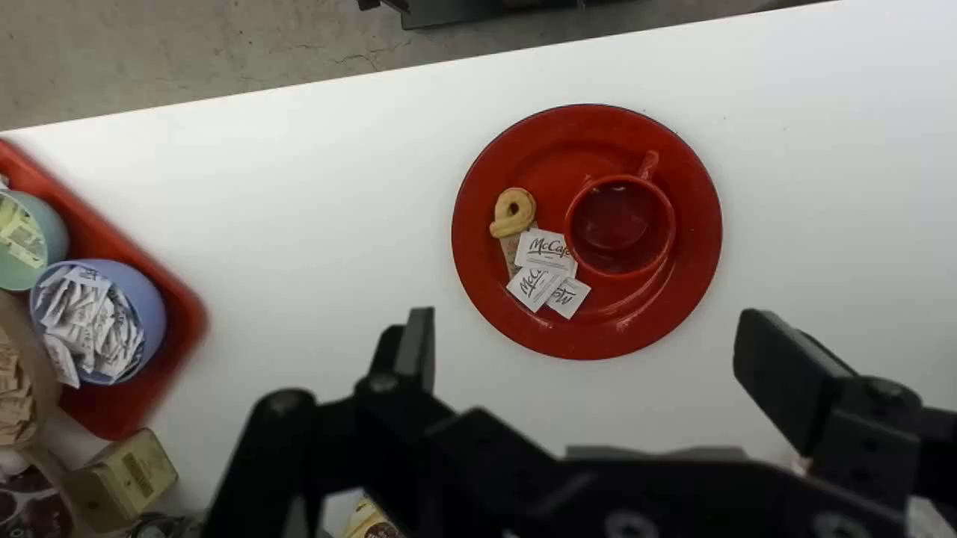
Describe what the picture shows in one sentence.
A robot gripper is seen above a white table with a red plate holding a red cup, a cookie and some McCafé packets, while bowls of packets sit on a red tray at the left.
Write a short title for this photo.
Coffee break from above
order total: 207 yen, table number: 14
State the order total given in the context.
207 yen
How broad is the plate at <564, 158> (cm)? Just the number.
26.8
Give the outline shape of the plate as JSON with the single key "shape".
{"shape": "round"}
